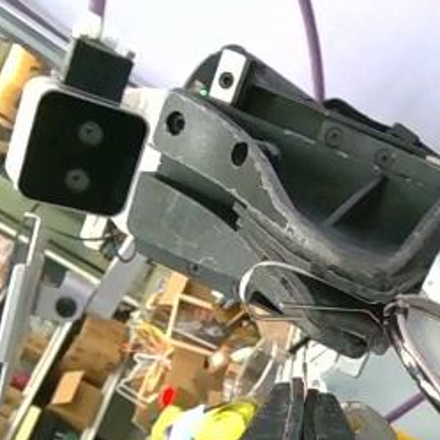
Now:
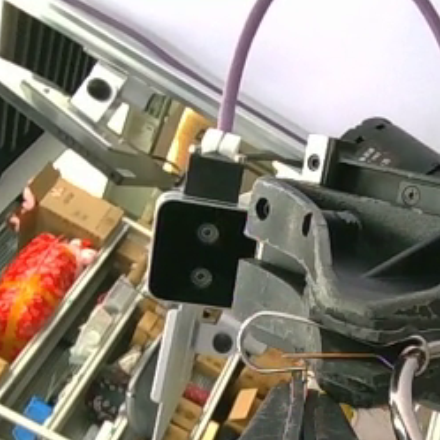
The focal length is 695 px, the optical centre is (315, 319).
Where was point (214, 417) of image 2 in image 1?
[35, 402]
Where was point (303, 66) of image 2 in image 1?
[158, 22]
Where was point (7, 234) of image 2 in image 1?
out of view
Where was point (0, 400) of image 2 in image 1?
out of view
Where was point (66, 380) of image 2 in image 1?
out of view
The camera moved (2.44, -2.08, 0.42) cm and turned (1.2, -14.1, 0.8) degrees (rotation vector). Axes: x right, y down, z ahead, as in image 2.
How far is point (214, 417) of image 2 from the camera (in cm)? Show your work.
Match in image 1: (35, 402)
Lens distortion: small
Without the rotation = (35, 402) rotated by (-1.2, 14.1, -0.8) degrees = (220, 414)
Parallax in x = 220 - 214 = 6 px, too small to triangulate
Estimated depth ≈ 367.3 cm
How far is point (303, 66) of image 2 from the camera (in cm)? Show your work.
Match in image 1: (158, 22)
Lens distortion: small
Without the rotation = (158, 22) rotated by (-1.2, 14.1, -0.8) degrees = (328, 47)
Parallax in x = 328 - 303 = 25 px
Pixels from centre = 328 - 315 = 13 px
Depth = (focal length * move right - pixels from centre * move ahead) / parallax = (695 * 2.44 - 13 * 0.42) / 25 = (1695.8 - 5.46) / 25 = 1690.34 / 25 = 67.6 cm
